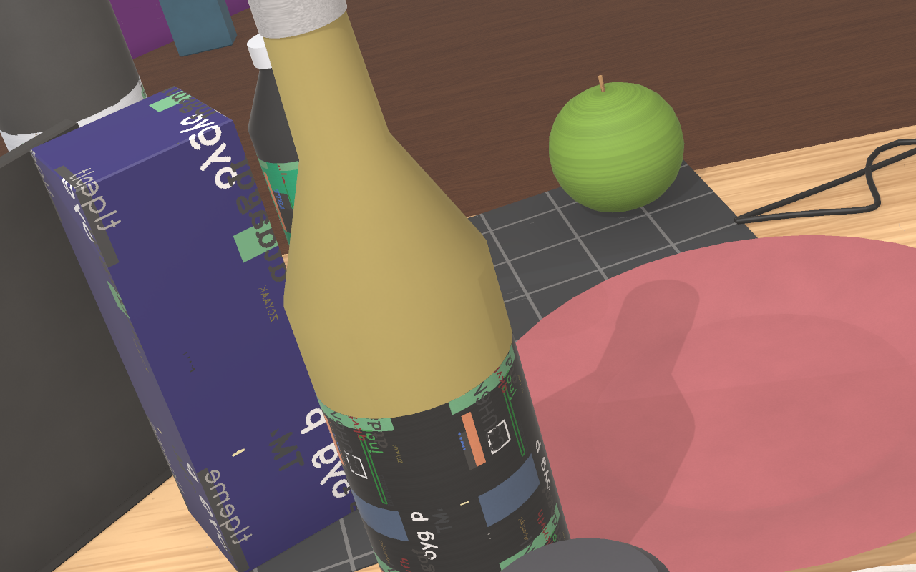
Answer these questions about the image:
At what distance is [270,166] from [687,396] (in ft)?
0.96

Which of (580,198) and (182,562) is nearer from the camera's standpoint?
(182,562)

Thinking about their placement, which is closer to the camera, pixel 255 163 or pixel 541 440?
pixel 541 440

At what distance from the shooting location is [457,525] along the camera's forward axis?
533 mm

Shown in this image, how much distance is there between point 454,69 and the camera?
3.45m

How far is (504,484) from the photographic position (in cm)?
53.4

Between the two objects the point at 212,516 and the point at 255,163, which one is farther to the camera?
the point at 255,163

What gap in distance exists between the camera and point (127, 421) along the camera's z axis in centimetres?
75.1

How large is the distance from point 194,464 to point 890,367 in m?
0.33

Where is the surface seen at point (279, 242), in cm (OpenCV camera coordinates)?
(-35.1, -8.7, 289.4)

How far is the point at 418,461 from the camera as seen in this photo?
20.42 inches

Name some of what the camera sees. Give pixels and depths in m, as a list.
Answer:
- plate [736, 403]: 0.710 m

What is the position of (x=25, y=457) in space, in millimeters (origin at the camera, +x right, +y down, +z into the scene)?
(-208, 82, 706)

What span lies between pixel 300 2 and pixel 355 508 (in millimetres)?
327

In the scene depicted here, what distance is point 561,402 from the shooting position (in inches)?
29.11

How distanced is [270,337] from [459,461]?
17.2cm

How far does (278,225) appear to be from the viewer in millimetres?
2960

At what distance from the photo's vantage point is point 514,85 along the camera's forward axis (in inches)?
128.85
